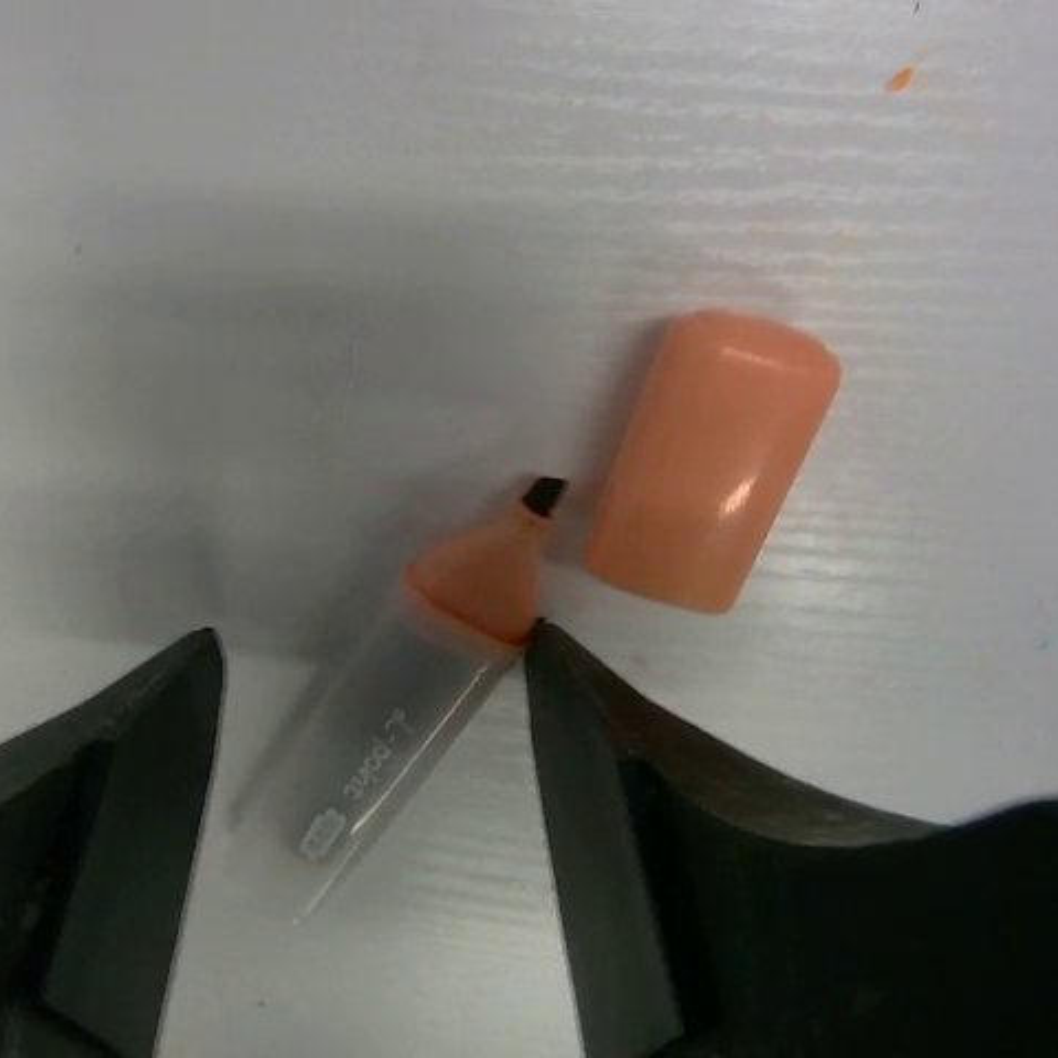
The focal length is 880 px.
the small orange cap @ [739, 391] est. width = 0.9 inches
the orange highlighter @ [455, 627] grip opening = 0.9 inches
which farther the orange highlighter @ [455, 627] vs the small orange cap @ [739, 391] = the orange highlighter
